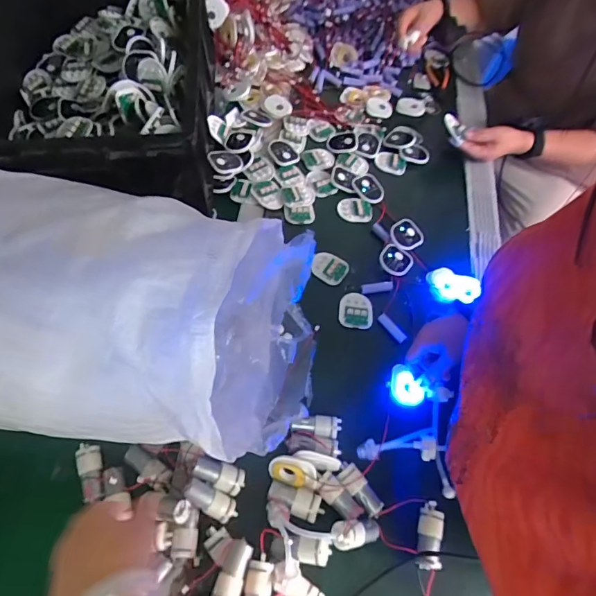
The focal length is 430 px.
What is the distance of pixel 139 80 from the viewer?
0.642 meters

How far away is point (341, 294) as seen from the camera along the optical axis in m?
0.677

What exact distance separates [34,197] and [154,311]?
0.202 m

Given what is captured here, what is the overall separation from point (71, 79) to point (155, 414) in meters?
0.613

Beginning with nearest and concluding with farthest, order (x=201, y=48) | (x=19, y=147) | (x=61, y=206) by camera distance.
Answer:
(x=61, y=206) < (x=19, y=147) < (x=201, y=48)

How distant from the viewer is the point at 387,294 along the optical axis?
26.63 inches

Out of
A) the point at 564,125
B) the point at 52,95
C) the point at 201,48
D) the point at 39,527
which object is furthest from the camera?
the point at 564,125

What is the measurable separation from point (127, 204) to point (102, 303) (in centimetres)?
12.7

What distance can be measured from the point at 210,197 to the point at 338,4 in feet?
2.032

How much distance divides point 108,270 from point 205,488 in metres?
0.263

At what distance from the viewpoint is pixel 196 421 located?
1.322 ft

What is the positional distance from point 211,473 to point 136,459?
102 millimetres

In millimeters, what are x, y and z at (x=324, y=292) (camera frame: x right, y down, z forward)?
(41, -9, 671)

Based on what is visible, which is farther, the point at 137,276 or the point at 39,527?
the point at 39,527

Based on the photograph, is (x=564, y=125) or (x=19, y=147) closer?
(x=19, y=147)

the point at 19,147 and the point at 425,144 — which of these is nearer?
the point at 19,147

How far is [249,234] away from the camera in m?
0.456

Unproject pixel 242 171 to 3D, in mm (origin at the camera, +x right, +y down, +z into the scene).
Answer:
(-97, -223, 764)

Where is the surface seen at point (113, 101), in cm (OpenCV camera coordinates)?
(-26.5, -28.2, 62.1)

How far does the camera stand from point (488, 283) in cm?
37.9

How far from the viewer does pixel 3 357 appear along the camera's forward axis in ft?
1.295

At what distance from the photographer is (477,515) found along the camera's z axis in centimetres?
28.1

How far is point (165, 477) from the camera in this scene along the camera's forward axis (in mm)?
504
